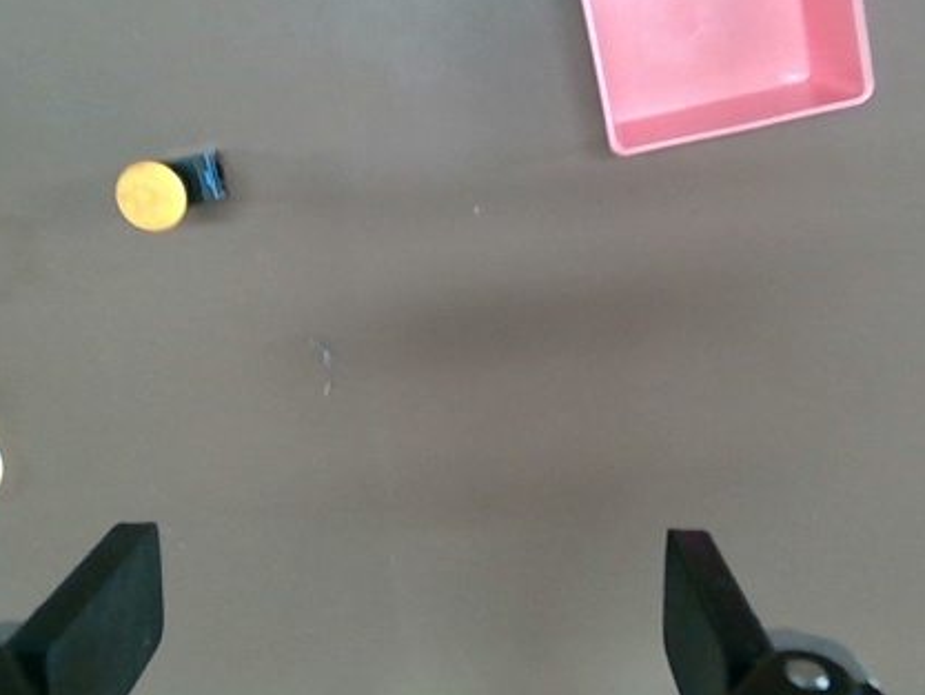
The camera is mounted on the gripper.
<question>Which way to the box at (x=726, y=21) from the tool tip, left or right?</question>
<answer>My answer: right.</answer>
<question>Shift needed to aim at the button at (x=151, y=189), excluding any forward motion? Give it in inches.</question>
<answer>Go 6.6 inches left and 2.0 inches up.</answer>
<question>Give the up/down error between the gripper's forward axis and the box at (x=726, y=21), measured in the wrist camera view. Give it in inches.</question>
<answer>Looks like 5.9 inches up.</answer>
<question>From the tips of the fingers, how far forward along the approach axis is the box at (x=726, y=21)? Give it in inches.</question>
<answer>14.6 inches.</answer>
